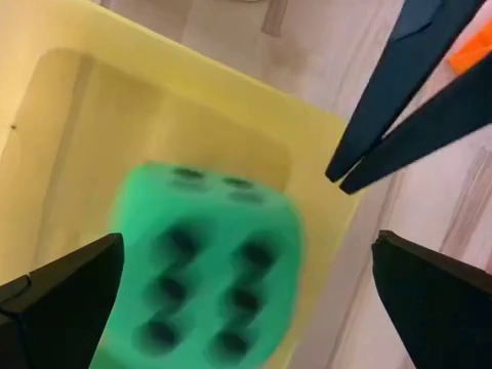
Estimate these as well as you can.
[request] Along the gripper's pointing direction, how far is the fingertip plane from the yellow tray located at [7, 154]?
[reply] 86 millimeters in the pointing direction.
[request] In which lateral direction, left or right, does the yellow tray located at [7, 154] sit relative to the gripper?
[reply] Left, that's it.
